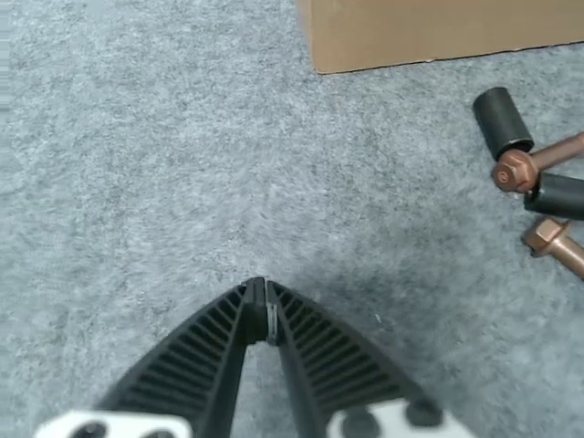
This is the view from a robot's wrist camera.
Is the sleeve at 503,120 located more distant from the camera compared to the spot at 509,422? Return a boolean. True
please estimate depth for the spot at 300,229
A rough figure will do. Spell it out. Nineteen centimetres
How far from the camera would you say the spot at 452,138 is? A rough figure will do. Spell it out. Twenty-one centimetres
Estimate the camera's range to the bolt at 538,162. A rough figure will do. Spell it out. Nineteen centimetres
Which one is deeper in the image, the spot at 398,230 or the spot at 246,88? The spot at 246,88
